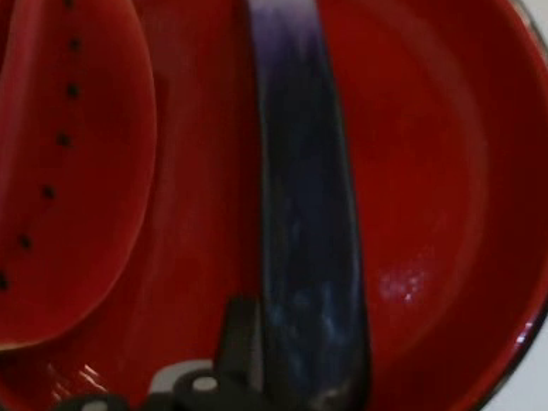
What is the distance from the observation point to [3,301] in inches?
10.63

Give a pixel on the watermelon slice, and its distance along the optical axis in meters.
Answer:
(48,140), 0.286 meters

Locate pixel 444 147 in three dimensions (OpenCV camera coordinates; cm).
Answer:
(6.8, -2.3, 33.8)

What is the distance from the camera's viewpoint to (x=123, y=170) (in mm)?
321

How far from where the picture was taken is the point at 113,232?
316 mm

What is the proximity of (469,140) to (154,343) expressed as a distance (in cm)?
14.6

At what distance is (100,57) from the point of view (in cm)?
30.8

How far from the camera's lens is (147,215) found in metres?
0.343

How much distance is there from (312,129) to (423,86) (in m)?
0.063

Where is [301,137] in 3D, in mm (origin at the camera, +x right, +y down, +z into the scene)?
(10, -24, 305)

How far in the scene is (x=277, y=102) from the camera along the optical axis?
31.1 cm

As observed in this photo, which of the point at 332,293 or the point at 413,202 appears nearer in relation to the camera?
the point at 332,293

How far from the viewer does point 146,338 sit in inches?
13.03

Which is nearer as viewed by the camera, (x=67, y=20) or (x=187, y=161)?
(x=67, y=20)

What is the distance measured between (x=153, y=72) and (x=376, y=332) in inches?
5.52

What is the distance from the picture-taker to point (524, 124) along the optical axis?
0.317 meters

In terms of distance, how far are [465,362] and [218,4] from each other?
0.176 meters
